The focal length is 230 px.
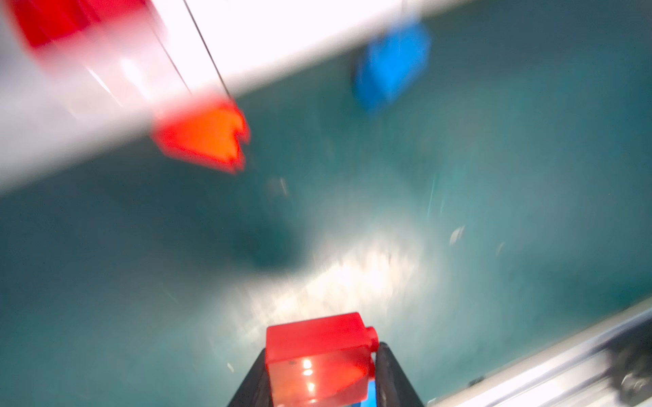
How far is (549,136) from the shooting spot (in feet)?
0.613

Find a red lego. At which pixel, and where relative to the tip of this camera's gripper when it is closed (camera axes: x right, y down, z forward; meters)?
[318,352], offset (-0.001, -0.007, -0.013)

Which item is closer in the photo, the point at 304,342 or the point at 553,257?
the point at 304,342

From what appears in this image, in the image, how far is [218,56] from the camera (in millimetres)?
120

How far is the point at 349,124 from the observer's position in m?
0.159

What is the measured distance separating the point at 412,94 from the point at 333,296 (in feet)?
0.492

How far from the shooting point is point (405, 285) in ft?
0.594

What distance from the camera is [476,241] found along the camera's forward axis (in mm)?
187

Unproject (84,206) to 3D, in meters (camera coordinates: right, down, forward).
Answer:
(-0.145, -0.007, 0.139)

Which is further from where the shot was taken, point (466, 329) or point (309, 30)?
point (466, 329)

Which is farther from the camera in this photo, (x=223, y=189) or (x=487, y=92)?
(x=487, y=92)

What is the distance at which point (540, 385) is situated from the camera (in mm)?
215

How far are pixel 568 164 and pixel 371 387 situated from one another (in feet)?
0.778

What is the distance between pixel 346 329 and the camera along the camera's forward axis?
9.0 centimetres

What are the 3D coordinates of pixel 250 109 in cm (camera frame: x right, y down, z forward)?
(-4.6, -6.6, 14.8)

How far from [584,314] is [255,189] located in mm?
318

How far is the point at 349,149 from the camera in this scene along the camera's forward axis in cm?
16.2

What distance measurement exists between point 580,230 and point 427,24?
0.213 m
